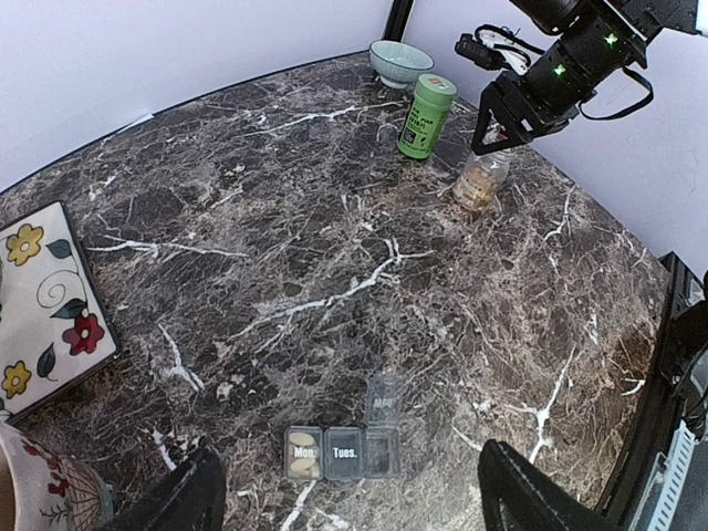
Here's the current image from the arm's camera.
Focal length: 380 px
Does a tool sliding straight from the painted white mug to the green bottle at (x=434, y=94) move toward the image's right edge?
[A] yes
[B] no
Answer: [A]
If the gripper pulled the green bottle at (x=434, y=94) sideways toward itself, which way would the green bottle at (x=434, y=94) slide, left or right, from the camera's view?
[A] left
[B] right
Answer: [A]
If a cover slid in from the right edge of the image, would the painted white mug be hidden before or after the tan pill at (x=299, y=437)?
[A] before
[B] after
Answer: [B]
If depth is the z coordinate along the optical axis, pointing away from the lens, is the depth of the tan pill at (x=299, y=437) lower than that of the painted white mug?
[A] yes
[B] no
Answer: [B]
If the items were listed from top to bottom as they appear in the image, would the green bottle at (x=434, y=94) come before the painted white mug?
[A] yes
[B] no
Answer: [A]
